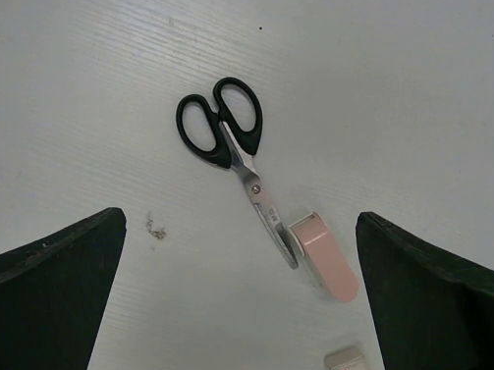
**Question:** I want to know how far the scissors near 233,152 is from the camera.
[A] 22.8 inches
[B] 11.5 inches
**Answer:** B

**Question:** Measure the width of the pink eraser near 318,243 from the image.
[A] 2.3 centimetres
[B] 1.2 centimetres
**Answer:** A

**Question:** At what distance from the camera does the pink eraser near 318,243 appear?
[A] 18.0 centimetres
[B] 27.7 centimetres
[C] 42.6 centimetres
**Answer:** B

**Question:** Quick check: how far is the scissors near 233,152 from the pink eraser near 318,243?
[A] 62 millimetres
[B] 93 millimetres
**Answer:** B

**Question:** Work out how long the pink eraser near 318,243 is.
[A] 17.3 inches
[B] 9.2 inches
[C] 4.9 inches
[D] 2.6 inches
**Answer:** D

